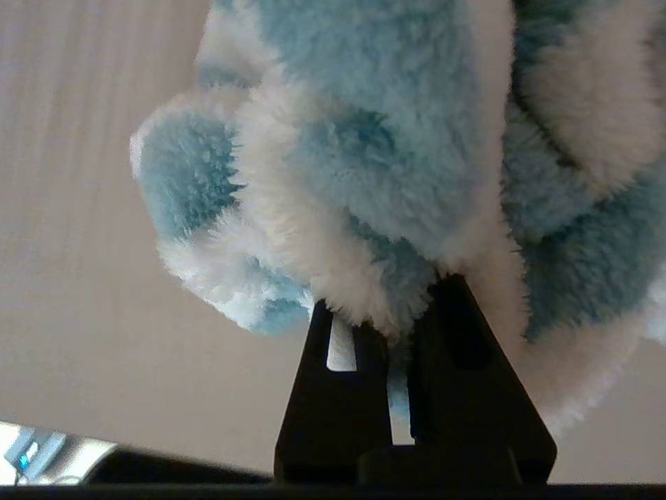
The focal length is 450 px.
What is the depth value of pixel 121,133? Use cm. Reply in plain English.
Seen from the camera, pixel 121,133 lies at a depth of 18.0 cm.
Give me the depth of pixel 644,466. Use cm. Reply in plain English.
Along the camera's viewing axis, pixel 644,466 is 15.1 cm out.
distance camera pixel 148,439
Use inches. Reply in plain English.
From the viewpoint of this photo, pixel 148,439 is 7.4 in away.
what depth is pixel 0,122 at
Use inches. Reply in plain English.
From where the picture was taken, pixel 0,122 is about 7.5 in away.
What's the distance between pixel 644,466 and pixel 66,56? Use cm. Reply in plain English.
Measured point to point, pixel 644,466 and pixel 66,56 are 27.0 cm apart.
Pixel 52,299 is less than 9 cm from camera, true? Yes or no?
no
